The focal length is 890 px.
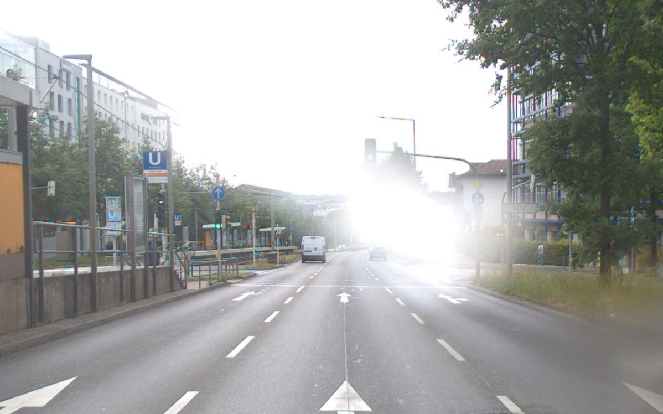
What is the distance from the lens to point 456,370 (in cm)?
1112

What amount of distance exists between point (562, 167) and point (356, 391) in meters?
13.2

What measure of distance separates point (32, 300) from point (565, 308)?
38.1 feet

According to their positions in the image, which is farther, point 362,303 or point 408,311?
point 362,303

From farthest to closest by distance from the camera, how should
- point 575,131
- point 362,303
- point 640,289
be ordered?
point 362,303 > point 575,131 > point 640,289

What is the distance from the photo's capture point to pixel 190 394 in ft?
29.6

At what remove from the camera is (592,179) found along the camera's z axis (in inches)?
831

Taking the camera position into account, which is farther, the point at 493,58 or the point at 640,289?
the point at 493,58

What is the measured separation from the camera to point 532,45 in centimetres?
2108

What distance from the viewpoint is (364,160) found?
4027 cm

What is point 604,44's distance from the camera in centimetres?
2161

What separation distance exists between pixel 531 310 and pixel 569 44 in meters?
6.01

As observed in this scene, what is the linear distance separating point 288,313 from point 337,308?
2.16 metres

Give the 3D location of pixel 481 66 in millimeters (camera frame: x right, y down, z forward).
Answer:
(3814, -3394, 22719)

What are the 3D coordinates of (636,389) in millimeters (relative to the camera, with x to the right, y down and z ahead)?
(3348, 1912, 9611)

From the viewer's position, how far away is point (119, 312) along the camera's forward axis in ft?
60.3

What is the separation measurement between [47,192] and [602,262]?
63033 millimetres

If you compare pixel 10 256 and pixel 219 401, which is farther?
pixel 10 256

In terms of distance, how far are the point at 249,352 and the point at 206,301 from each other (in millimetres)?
11128

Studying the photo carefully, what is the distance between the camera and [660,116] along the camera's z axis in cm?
2931

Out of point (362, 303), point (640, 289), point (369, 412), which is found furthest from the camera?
point (362, 303)

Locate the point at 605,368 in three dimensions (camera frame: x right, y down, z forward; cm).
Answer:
(348, 195, 1116)

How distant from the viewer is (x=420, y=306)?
74.7ft
